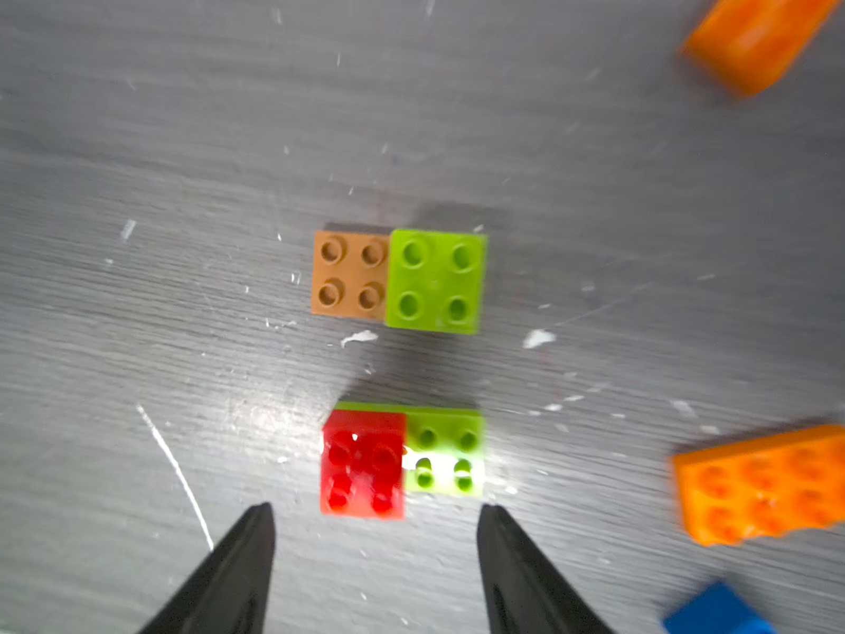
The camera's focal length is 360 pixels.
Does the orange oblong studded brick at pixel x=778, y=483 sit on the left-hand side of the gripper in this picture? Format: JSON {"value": false}
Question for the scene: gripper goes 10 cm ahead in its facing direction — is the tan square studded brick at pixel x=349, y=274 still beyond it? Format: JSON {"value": false}
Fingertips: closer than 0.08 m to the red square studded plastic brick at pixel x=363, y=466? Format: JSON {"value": true}
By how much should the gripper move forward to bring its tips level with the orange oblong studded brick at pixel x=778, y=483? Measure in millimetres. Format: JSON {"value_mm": 32}
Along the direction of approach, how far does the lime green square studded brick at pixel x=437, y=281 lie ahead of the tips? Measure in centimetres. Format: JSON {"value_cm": 5}
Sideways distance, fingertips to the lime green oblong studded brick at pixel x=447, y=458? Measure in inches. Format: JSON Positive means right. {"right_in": 1}
